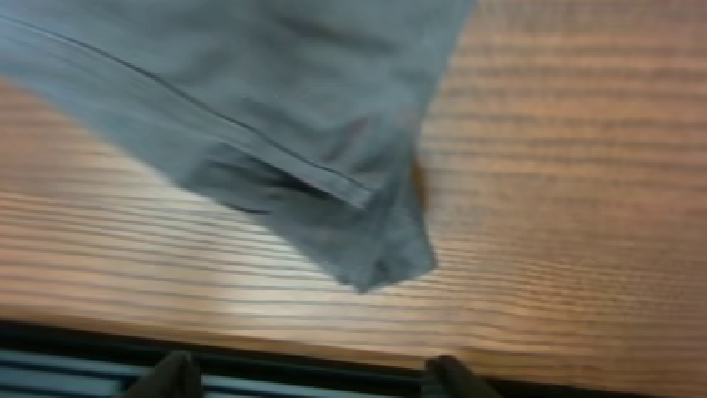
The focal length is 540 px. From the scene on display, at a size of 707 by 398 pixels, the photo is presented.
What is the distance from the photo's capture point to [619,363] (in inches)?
11.76

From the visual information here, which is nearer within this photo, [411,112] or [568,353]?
[411,112]

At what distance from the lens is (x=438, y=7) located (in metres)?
0.193

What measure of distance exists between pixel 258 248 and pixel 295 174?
4.5 cm

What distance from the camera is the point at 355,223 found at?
0.243 m

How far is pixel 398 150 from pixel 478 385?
0.151m

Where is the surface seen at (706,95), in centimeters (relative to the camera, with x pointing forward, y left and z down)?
(21.6, -13.5, -4.0)

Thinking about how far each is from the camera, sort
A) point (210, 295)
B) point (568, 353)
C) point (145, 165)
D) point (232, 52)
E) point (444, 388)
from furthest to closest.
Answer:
point (568, 353)
point (210, 295)
point (145, 165)
point (232, 52)
point (444, 388)

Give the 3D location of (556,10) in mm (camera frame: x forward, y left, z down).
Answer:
(196, -72, -67)

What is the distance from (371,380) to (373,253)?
7.9 cm

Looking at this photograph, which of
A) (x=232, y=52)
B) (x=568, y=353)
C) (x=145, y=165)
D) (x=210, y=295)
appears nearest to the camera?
(x=232, y=52)

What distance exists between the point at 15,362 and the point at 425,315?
0.688 feet

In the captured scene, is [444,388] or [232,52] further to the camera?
[232,52]

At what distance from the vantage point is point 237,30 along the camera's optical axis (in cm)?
19.5

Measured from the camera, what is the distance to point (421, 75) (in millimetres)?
207

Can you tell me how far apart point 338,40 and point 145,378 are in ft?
0.490

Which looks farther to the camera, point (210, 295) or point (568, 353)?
point (568, 353)

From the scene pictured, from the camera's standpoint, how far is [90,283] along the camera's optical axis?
0.259m

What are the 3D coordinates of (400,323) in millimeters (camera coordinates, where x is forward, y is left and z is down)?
(279, -23, 63)

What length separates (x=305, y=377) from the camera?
0.282 m

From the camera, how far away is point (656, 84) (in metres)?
0.212

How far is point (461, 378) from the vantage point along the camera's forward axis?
0.082m

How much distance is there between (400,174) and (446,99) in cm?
3.7
